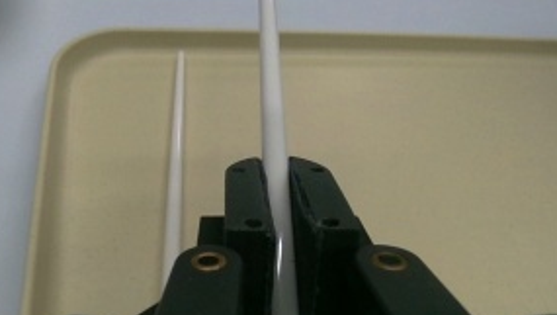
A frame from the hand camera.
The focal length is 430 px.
The depth of the spot at 34,92 is 18.8 centimetres.
Seen from the camera, the spot at 421,22 lies at a depth of 32.2 centimetres.
The spot at 161,141 lies at roughly 18.2 centimetres from the camera.
From the spot at 161,141 to the spot at 34,92 it is 6.8 centimetres.
